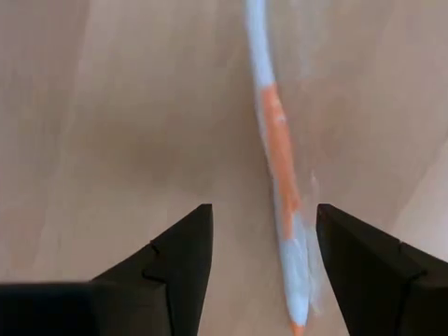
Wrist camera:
The orange toothbrush at (x=278, y=150) within 6.2 cm of the fingers' ends? Answer yes or no. -> Yes
